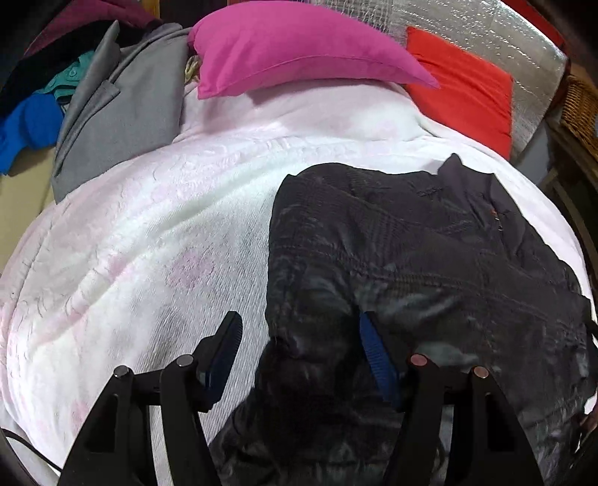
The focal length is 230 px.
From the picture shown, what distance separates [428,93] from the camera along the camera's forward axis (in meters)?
0.420

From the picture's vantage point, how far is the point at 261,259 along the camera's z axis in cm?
17.7

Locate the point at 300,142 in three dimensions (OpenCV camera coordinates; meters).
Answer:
(0.002, -0.155, 0.286)

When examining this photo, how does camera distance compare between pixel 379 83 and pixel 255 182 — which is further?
pixel 379 83

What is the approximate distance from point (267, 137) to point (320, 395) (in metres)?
0.322

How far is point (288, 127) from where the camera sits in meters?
0.325

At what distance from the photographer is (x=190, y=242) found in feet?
0.583

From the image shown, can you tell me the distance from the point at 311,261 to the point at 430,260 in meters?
0.076

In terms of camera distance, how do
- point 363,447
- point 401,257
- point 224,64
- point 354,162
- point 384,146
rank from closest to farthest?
point 363,447
point 401,257
point 224,64
point 354,162
point 384,146

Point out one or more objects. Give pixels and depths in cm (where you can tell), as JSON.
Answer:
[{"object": "white blanket", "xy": [149, 239], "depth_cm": 17.1}, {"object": "black jacket", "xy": [429, 254], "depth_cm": 13.0}, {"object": "magenta pillow", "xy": [292, 49]}, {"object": "red cushion", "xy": [464, 86]}, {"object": "grey coat", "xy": [119, 108]}, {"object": "blue garment", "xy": [27, 129]}]

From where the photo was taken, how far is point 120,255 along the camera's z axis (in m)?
0.157

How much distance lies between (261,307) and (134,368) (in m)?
0.108

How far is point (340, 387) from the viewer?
3.75 inches

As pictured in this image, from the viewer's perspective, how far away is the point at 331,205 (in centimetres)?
14.4

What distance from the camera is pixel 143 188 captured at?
0.724 feet

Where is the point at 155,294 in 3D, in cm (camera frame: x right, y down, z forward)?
(-11.0, 3.0, 14.9)

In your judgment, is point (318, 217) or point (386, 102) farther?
point (386, 102)

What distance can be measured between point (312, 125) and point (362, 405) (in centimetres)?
36.3
